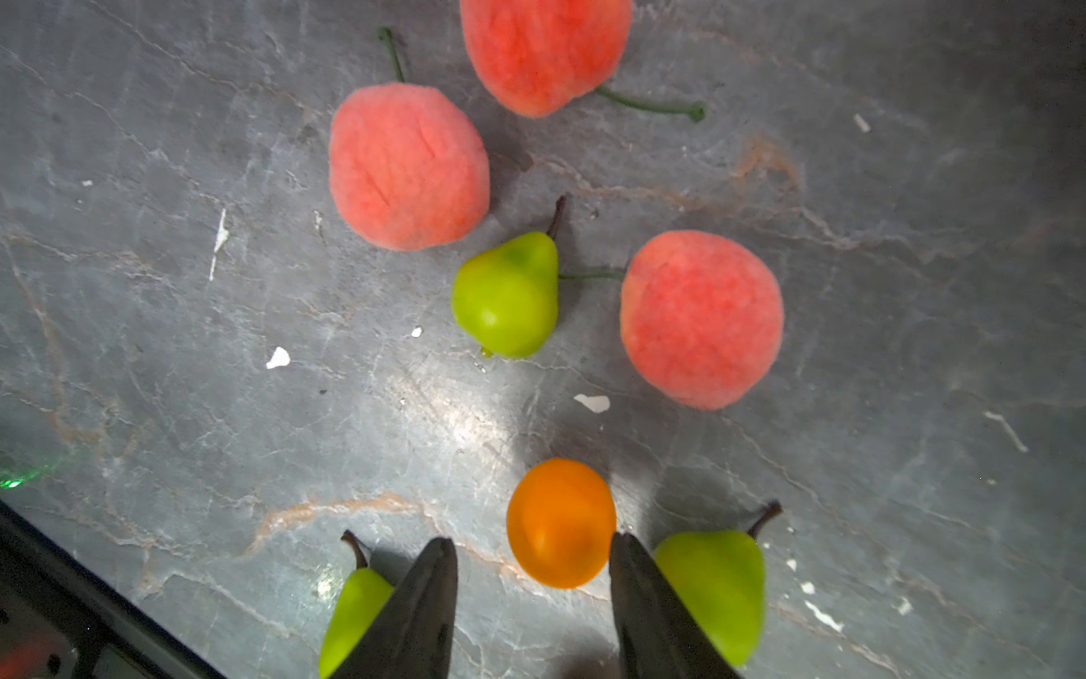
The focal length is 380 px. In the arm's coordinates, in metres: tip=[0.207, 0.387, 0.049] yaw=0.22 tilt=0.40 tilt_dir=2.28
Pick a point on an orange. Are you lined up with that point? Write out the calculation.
Orange: pixel (560, 519)
Going straight down, the gripper lands at: (533, 528)
Offset right in the image ≈ 0.007 m
Offset up in the image ≈ 0.003 m
Image right, in the arm's axes = (cos(yaw), sin(yaw)) = (cos(0.22), sin(0.22)) = (0.976, 0.218)
Image up, in the arm's axes = (-sin(yaw), cos(yaw)) = (-0.218, 0.976)
Move = offset right * image right + offset up * image up = 0.007 * (0.976, 0.218) + 0.003 * (-0.218, 0.976) = (0.006, 0.004) m
Target = tip + move = (0.207, 0.387) + (0.006, 0.004) = (0.213, 0.391) m
Length of the move = sqrt(0.006^2 + 0.004^2) = 0.007 m
Lined up (within 0.02 m)? 0.007 < 0.02, so yes
